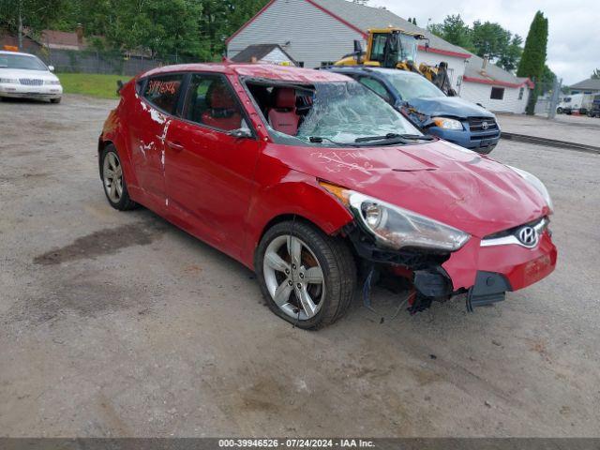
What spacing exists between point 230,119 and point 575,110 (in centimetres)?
5164

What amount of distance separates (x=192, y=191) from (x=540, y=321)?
2.90 meters

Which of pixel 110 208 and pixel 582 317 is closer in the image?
pixel 582 317

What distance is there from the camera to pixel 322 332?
3221 mm

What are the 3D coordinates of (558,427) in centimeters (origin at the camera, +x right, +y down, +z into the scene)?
(135, 105, 250)

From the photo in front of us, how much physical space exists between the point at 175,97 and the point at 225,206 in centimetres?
136

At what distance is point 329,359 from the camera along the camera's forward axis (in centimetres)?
294

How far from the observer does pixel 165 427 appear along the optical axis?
2340 mm

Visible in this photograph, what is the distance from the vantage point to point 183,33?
1799 inches

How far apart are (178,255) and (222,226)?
838 mm

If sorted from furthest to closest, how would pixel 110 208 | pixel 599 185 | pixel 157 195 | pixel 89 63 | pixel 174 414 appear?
pixel 89 63 > pixel 599 185 > pixel 110 208 > pixel 157 195 > pixel 174 414

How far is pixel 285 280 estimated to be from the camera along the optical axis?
3303 mm

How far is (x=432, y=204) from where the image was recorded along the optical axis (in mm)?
2844

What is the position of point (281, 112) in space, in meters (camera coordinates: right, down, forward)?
(-0.15, -0.91, 3.88)

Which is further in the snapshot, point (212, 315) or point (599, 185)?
point (599, 185)

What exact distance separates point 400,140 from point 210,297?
1950 mm

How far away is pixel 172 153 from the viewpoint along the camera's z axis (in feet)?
13.8

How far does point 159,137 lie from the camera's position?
14.3ft

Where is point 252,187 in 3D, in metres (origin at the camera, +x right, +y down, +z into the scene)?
(-0.34, -0.27, 3.40)

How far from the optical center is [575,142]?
617 inches

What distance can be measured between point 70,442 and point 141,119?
3.24 metres

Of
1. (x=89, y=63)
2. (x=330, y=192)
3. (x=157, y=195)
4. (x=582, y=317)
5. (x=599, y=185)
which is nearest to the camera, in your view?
(x=330, y=192)

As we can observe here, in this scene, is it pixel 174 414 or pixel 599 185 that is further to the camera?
pixel 599 185
